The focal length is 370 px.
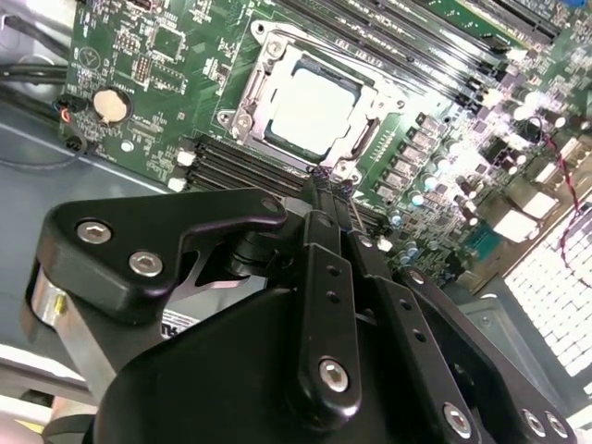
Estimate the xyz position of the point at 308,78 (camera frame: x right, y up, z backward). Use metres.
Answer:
(0.008, 0.081, -0.210)

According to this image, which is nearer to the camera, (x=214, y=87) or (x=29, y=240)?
(x=29, y=240)

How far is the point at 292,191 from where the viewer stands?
0.837ft

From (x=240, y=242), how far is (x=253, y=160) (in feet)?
0.478

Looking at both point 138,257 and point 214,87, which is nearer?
point 138,257

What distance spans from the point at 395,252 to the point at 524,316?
94 millimetres

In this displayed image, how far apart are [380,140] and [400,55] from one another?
0.051m

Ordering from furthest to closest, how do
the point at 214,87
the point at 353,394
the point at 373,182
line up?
1. the point at 373,182
2. the point at 214,87
3. the point at 353,394

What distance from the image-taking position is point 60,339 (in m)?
0.078

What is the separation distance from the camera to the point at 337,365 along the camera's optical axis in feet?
0.213

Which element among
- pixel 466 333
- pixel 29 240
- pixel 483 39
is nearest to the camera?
pixel 466 333

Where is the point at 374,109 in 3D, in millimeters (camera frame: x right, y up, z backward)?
(48, 67, -221)

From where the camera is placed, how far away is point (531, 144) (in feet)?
0.765

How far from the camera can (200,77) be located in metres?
0.219

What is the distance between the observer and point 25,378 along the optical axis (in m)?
0.130

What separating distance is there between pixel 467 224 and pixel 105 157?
259 mm

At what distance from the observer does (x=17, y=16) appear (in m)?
0.218

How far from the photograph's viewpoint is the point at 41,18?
0.218 m

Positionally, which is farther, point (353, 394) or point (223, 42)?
point (223, 42)

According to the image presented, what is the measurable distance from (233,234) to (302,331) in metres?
0.044

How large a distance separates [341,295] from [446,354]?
0.039 m

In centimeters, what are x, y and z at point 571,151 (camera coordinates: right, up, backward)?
(16.8, 4.2, -22.1)

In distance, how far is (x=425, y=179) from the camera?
0.241 metres
